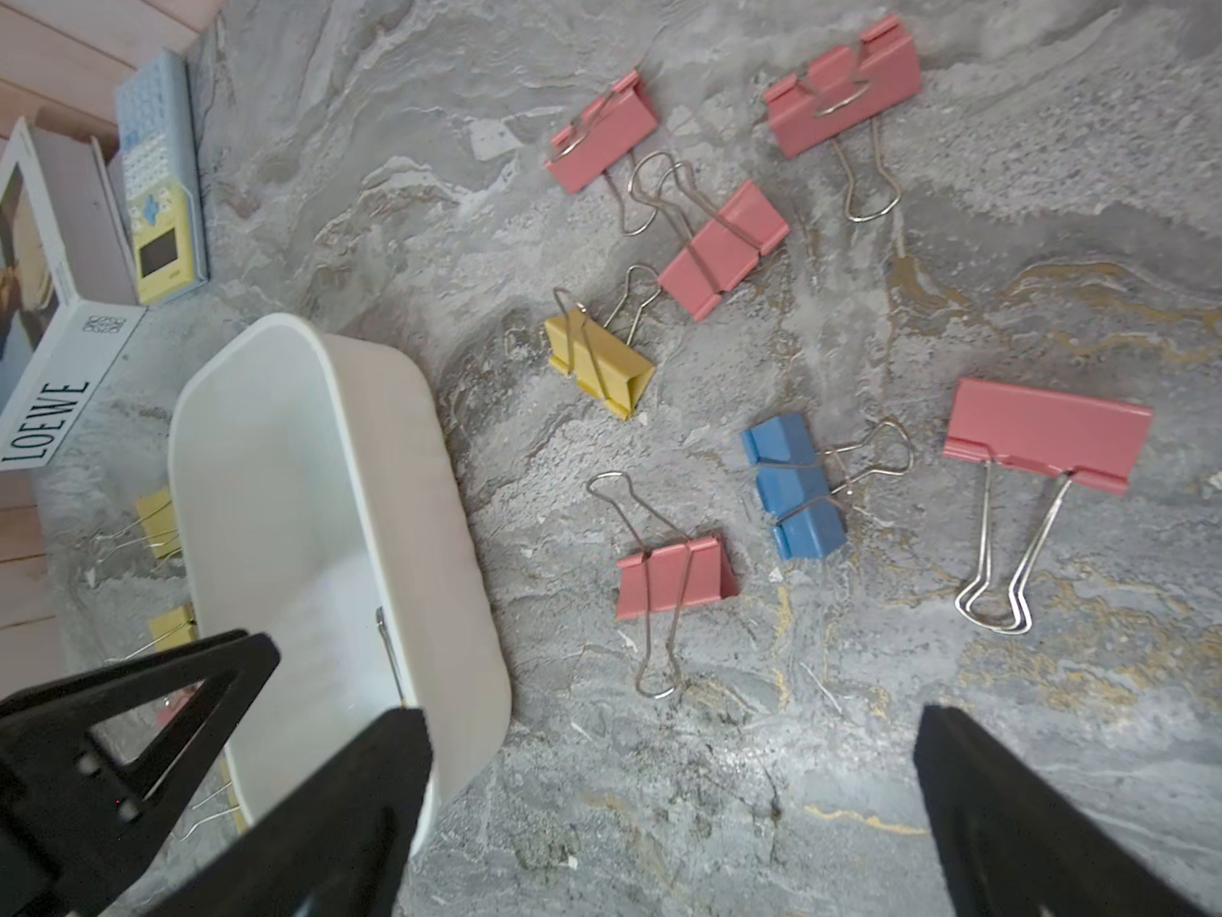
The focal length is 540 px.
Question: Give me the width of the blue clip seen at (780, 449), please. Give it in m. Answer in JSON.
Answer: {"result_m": 0.027}

